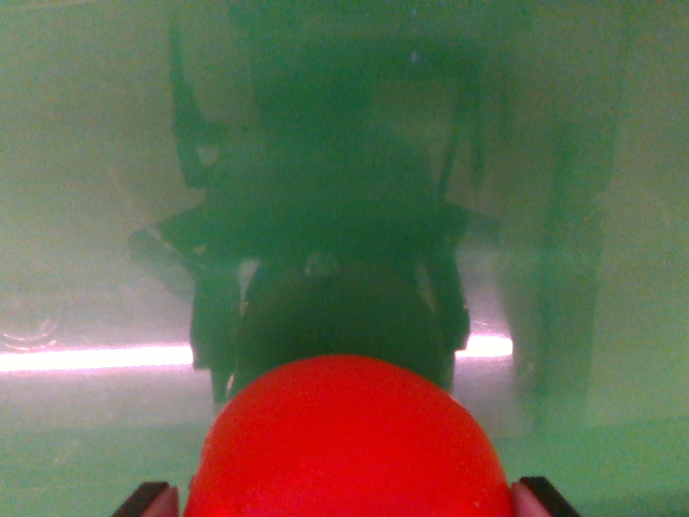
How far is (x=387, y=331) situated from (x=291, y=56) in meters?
0.070

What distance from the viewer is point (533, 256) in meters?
0.163

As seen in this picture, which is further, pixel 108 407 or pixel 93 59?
pixel 108 407

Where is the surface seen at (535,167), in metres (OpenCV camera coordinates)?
(0.044, -0.023, 0.155)

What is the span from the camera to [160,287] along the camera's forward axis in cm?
16.0

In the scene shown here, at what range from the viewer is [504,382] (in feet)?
0.570

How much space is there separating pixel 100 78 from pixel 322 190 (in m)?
0.054

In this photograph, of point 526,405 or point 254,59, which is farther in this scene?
point 526,405

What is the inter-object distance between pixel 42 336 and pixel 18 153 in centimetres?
4.5

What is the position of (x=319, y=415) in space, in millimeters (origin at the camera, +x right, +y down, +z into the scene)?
(-6, 28, 125)

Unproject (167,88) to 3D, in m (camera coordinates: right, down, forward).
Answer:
(-0.040, -0.039, 0.145)

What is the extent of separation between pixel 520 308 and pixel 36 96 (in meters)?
0.123

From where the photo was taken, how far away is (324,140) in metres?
0.151

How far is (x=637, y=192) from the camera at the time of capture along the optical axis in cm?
15.9

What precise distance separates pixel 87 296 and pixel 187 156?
0.043 meters

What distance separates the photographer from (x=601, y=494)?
18.7 cm

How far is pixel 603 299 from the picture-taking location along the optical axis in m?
0.167

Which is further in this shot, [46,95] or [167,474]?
[167,474]

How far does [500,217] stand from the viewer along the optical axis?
0.159 m

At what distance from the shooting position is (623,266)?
0.541 ft

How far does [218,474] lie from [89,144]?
78mm
